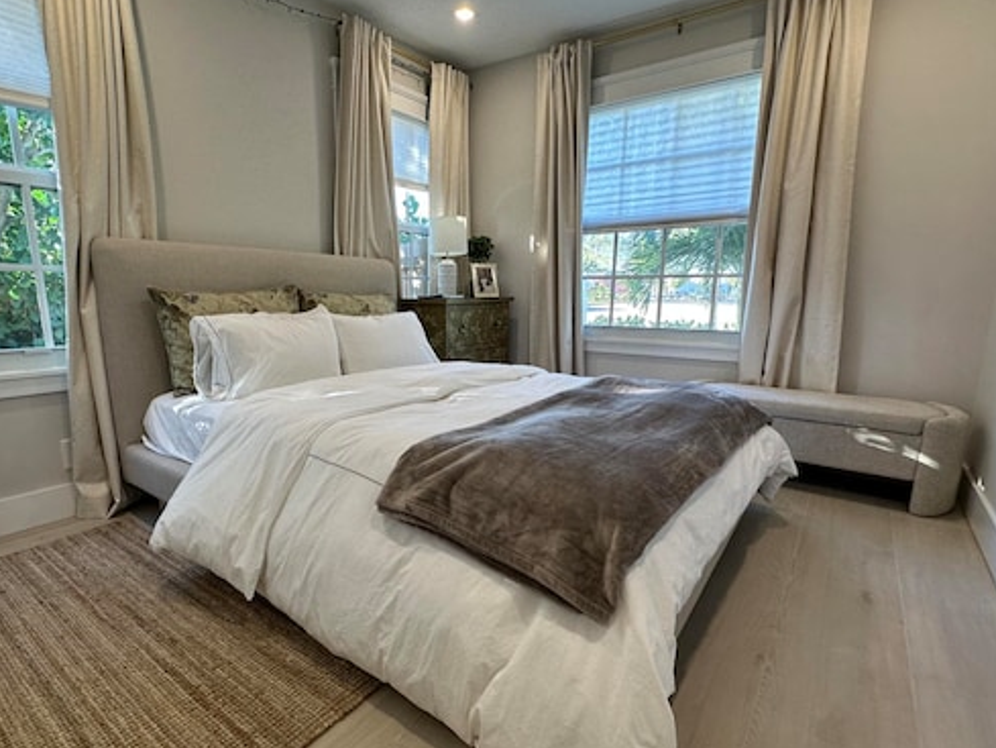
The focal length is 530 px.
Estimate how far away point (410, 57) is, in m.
3.75
